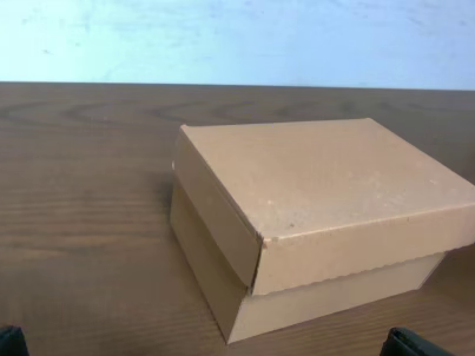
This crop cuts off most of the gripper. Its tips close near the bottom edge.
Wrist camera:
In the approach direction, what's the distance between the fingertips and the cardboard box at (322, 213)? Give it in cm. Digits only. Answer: 13.3
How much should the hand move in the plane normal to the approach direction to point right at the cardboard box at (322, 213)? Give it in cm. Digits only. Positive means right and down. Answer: (+7.3, +2.8)
